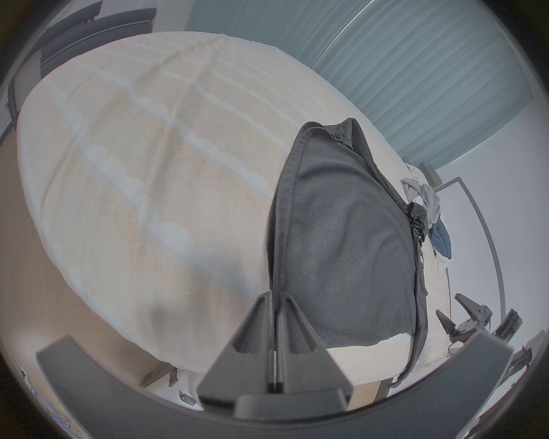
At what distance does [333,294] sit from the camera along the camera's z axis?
4.59 inches

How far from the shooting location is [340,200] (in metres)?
0.17

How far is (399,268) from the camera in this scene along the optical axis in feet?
0.67

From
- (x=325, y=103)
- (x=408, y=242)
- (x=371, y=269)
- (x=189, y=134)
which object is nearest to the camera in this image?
(x=189, y=134)

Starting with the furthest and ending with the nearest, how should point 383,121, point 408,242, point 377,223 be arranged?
1. point 383,121
2. point 408,242
3. point 377,223

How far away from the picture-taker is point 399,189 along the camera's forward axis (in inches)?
16.69

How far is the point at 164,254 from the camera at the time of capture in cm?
7.5

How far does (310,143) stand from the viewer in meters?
0.18

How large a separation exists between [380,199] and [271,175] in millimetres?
238

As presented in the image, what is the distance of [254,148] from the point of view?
0.469ft

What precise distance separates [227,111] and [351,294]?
0.24m

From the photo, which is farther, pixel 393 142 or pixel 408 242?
pixel 393 142

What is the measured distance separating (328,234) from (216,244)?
3.98 inches

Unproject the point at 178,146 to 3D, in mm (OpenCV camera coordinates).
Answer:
(-79, -61, 103)

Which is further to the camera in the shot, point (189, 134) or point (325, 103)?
point (325, 103)

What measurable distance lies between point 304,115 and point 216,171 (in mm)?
230

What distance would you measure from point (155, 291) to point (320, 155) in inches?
8.50

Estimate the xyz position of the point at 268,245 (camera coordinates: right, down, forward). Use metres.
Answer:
(-0.003, 0.020, 0.109)

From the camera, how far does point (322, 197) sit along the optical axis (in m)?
0.15

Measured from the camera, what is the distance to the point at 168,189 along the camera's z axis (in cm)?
8.9

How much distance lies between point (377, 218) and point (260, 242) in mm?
208

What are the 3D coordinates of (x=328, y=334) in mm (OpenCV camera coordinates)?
(46, 97, 101)

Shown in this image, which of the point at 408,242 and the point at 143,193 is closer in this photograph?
the point at 143,193
